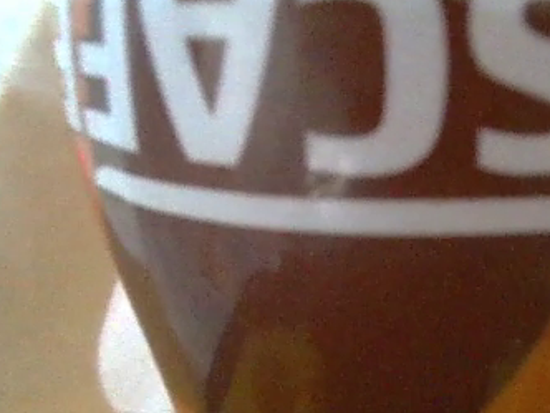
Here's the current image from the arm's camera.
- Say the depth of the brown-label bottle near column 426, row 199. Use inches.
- 1.8 in.
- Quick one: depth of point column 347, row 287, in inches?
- 1.9 in.
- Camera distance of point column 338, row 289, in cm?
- 4.9 cm.
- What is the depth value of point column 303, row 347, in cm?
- 5.1 cm.
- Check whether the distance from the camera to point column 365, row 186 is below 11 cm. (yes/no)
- Yes.
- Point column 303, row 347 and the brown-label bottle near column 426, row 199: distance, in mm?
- 15 mm.
